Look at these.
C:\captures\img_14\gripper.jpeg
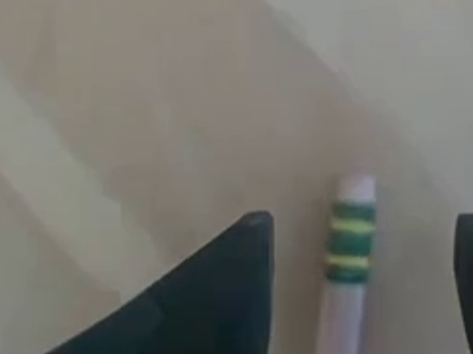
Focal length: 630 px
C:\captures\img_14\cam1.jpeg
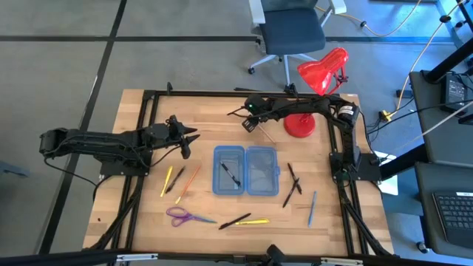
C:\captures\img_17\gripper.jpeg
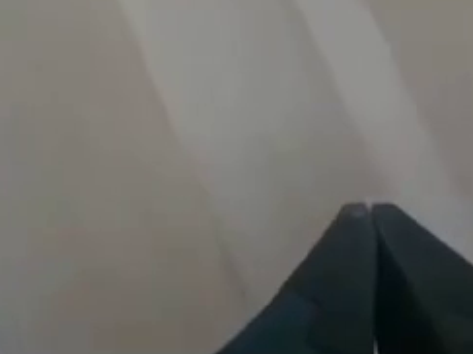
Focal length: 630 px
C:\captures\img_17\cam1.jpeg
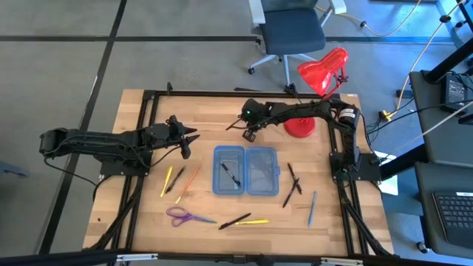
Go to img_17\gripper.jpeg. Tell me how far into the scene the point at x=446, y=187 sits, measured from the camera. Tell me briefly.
That's 130 mm.
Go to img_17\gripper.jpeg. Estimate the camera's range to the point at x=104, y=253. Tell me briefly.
Somewhere near 133 mm.
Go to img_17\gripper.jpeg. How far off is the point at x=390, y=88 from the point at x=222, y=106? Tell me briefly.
The distance is about 36 mm.
